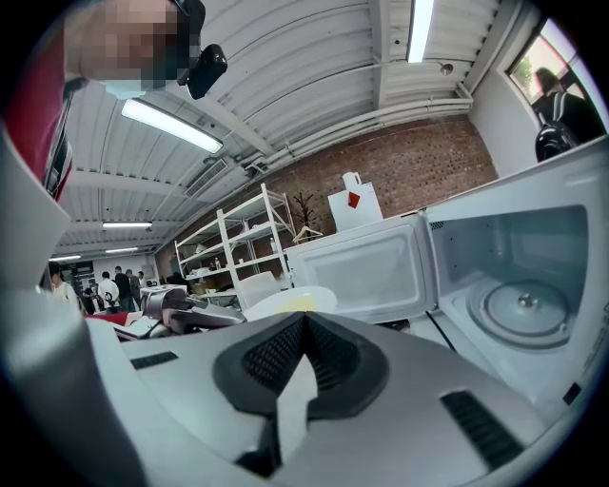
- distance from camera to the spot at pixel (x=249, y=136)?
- ~1.583 meters
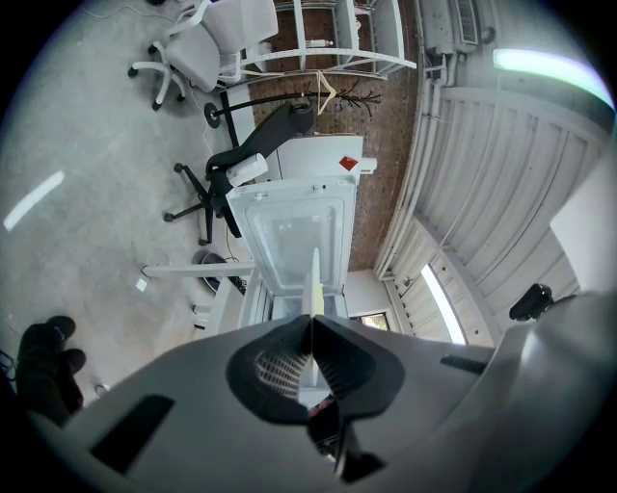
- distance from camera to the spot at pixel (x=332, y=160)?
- ~1.183 meters
